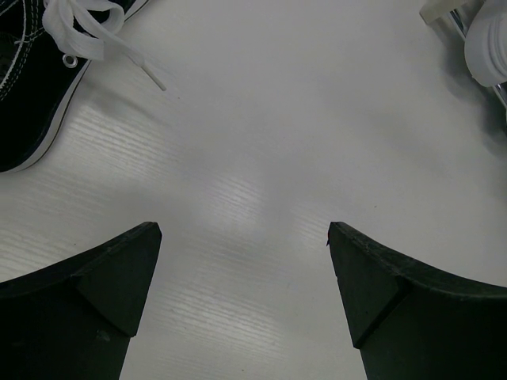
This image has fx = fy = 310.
Query: Where along the depth axis is the black sneaker, counting from the camera?
Result: 17.3 cm.
Query: Tell me the sideways offset of the black sneaker relative to the end effector.
Result: 11.2 cm left to line up with the black sneaker.
